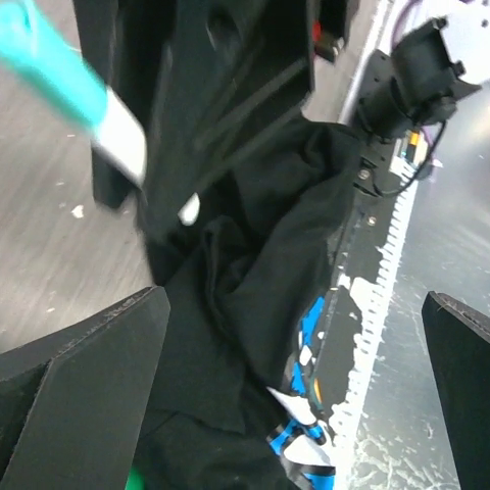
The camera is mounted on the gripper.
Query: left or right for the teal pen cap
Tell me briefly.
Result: Relative to the end effector, the teal pen cap falls on the left.
